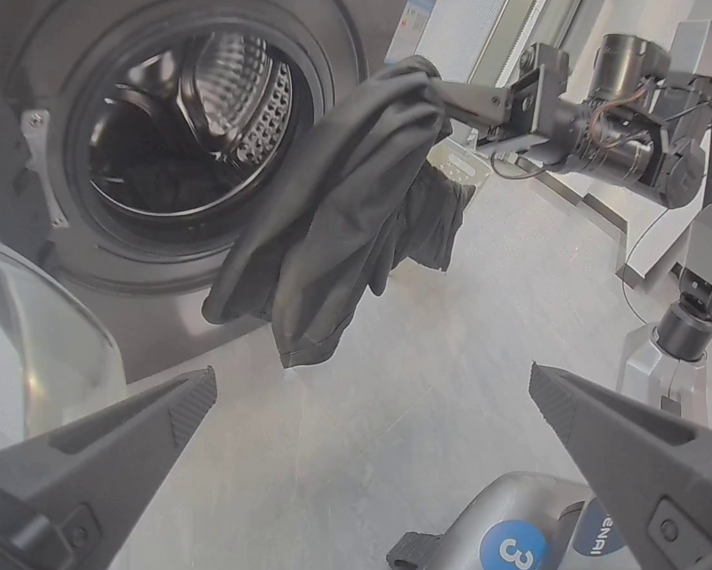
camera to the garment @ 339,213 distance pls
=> Approx. 22.3 cm.
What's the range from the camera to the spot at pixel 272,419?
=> Approx. 64.6 cm.
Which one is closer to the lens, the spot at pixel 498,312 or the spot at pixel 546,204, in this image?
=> The spot at pixel 498,312.
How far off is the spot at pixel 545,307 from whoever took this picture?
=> Approx. 119.6 cm.
